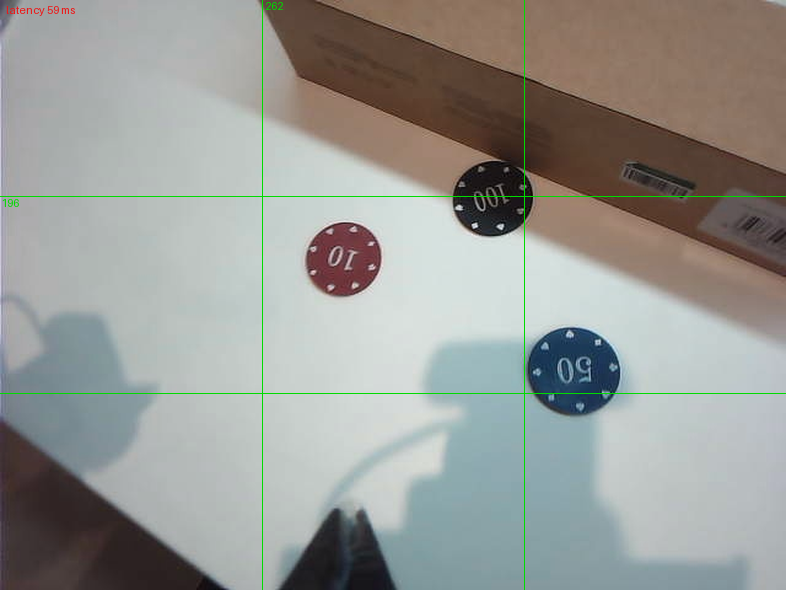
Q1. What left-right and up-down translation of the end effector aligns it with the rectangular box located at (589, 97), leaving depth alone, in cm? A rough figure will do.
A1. 7 cm to the right, 4 cm up

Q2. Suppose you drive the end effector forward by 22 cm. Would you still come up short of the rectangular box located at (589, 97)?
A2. No

